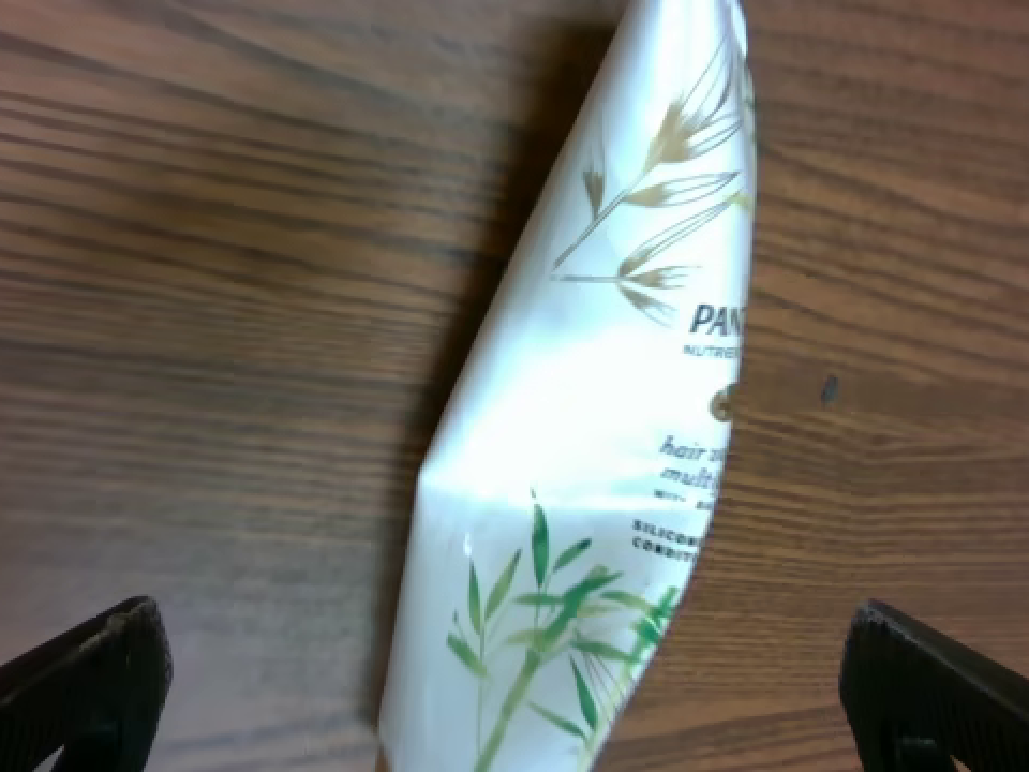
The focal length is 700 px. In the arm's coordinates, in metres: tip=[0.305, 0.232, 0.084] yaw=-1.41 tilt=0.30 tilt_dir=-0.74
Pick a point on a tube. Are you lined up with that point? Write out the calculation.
Tube: pixel (573, 468)
Where the gripper would land: (443, 491)
Gap right in the picture ≈ 0.023 m
Gap up in the picture ≈ 0.007 m
Picture right, in the arm's axes = (cos(yaw), sin(yaw)) = (cos(-1.41), sin(-1.41)) = (0.160, -0.987)
Picture up, in the arm's axes = (-sin(yaw), cos(yaw)) = (0.987, 0.160)
Move = gap right · picture right + gap up · picture up = 0.023 · (0.160, -0.987) + 0.007 · (0.987, 0.160) = (0.011, -0.022) m
Target = tip + move = (0.305, 0.232) + (0.011, -0.022) = (0.316, 0.210) m
Distance to move = √(0.011² + (-0.022)²) = 0.025 m
Lined up (within 0.02 m)? 0.025 ≥ 0.02, so no
